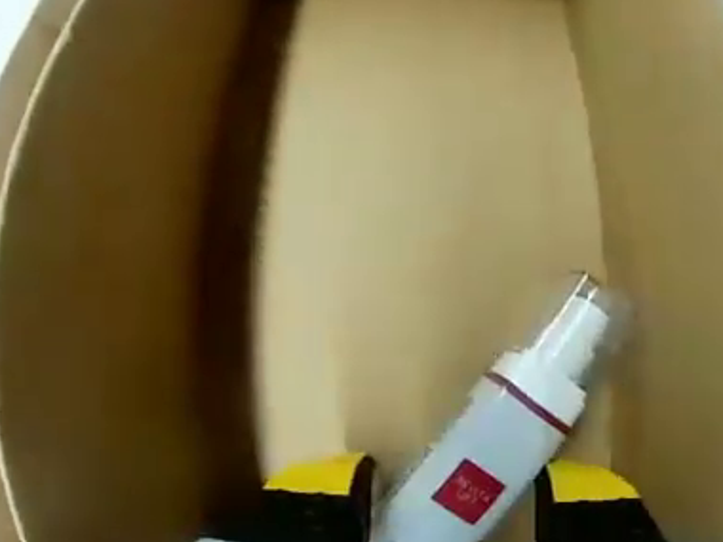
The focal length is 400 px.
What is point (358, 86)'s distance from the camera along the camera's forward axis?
147 millimetres

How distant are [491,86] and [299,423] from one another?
0.145 m

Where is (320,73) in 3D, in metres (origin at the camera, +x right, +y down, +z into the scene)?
(-0.020, -0.080, 0.150)

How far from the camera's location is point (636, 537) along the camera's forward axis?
52mm

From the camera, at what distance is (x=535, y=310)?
127 millimetres

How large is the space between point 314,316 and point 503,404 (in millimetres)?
68

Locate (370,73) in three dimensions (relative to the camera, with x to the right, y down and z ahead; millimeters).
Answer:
(0, -79, 147)

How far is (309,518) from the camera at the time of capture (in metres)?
0.074

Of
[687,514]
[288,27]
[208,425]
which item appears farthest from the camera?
[288,27]

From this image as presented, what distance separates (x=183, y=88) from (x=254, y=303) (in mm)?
78

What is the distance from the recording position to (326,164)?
0.468 ft

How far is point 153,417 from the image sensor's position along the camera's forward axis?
10.4 centimetres

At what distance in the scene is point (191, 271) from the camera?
13.2cm

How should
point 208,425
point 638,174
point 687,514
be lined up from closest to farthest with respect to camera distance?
1. point 687,514
2. point 638,174
3. point 208,425

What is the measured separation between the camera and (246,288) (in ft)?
0.456

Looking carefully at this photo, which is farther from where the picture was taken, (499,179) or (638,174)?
(499,179)

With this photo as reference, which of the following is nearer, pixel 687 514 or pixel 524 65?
pixel 687 514

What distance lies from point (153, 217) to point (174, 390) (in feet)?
0.175

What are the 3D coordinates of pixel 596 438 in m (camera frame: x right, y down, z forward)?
(0.080, 0.061, 0.116)

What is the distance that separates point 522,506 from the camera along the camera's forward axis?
4.55 inches

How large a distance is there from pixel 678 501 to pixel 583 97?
0.505ft

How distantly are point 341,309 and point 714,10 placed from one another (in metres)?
0.141

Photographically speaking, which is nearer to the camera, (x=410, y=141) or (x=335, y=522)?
(x=335, y=522)
